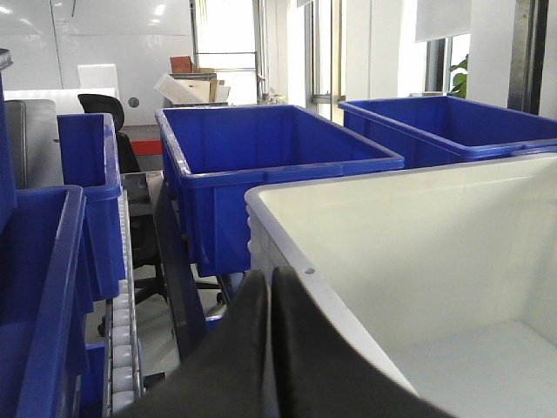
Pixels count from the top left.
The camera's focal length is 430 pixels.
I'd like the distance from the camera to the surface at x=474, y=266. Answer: 49.6 centimetres
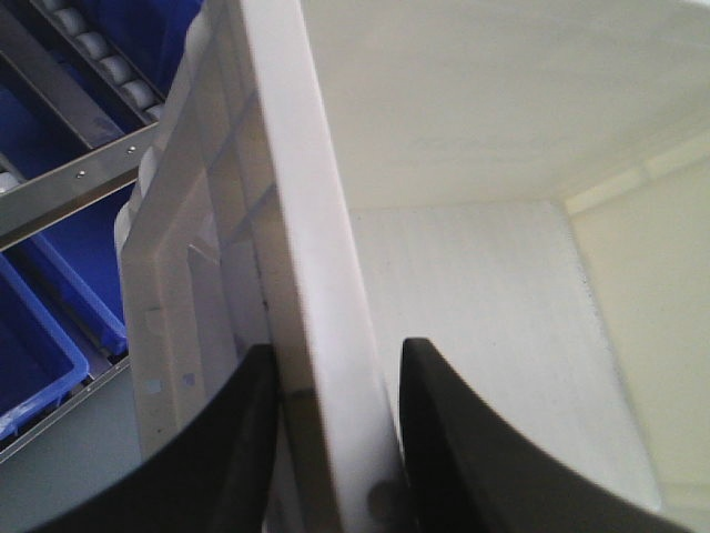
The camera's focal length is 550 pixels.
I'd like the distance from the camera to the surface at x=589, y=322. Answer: 43.3 centimetres
